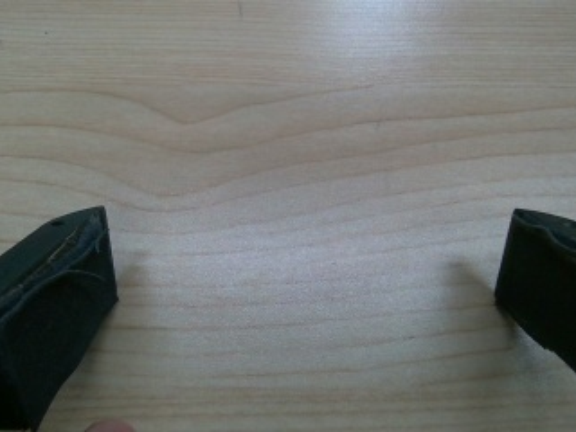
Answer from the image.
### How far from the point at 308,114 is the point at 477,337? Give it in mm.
76 mm

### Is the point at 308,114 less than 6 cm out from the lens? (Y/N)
N

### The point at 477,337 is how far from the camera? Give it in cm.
9.6 cm

